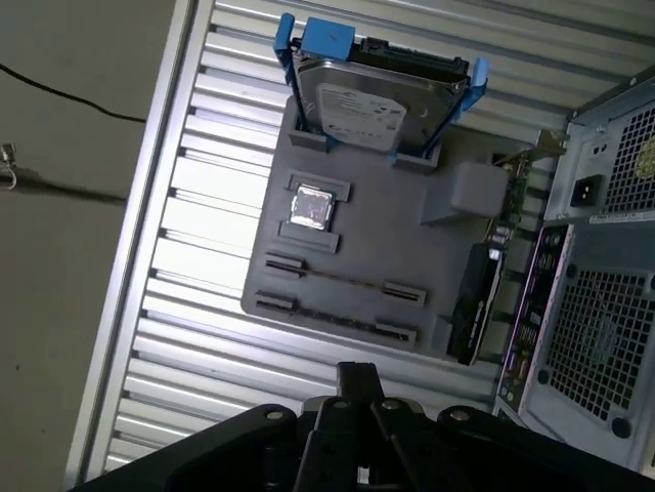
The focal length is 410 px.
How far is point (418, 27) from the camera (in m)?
0.371
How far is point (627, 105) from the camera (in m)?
0.300
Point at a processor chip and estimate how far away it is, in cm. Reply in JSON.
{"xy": [312, 204], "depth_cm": 35.6}
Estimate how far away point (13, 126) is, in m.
1.214
